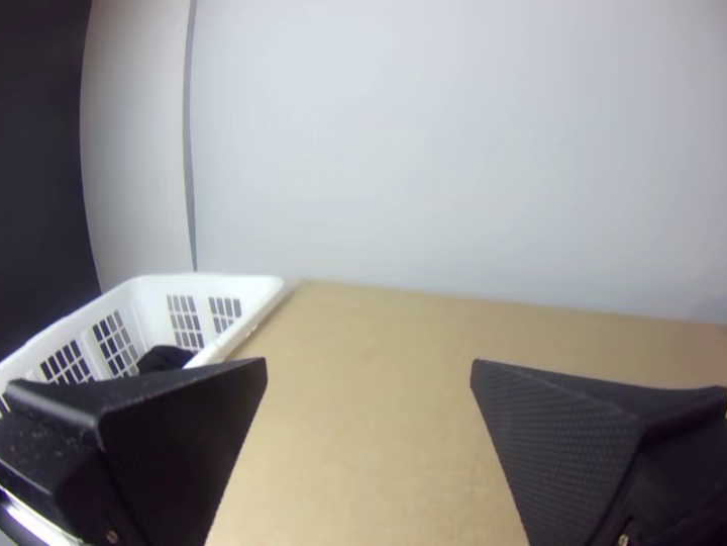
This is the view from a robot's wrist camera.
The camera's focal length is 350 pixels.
[request] Depth of pixel (x=643, y=313) from the viewer?
a: 0.216m
b: 1.003m
c: 0.360m
d: 0.601m
[reply] d
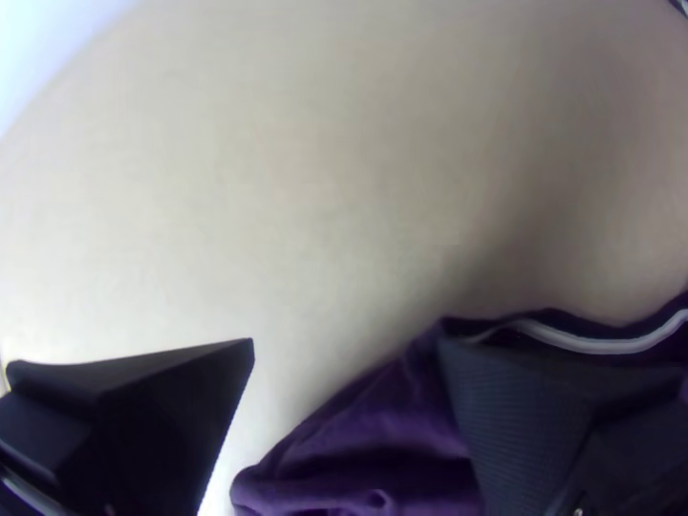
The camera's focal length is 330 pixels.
[request] Depth of pixel (x=578, y=290) from the viewer?
a: 0.091m
b: 0.056m
c: 0.150m
d: 0.034m
[reply] c
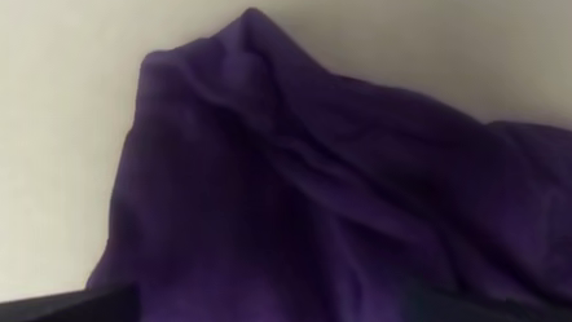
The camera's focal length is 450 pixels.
[request] Depth of pixel (x=311, y=294) from the viewer?
a: 0.084m
b: 0.029m
c: 0.144m
d: 0.049m
[reply] c
